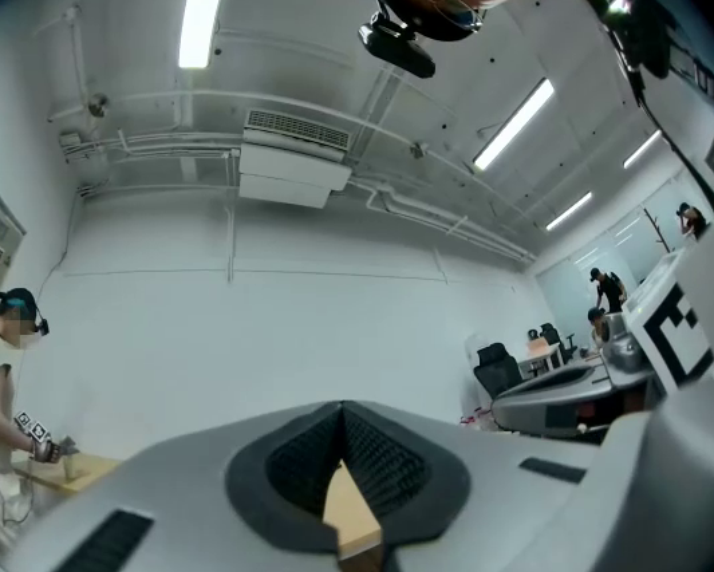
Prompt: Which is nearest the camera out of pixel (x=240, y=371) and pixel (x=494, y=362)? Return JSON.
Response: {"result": "pixel (x=240, y=371)"}

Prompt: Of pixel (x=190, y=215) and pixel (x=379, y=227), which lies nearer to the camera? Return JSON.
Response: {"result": "pixel (x=190, y=215)"}

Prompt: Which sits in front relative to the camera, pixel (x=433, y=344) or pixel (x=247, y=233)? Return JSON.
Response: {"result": "pixel (x=247, y=233)"}

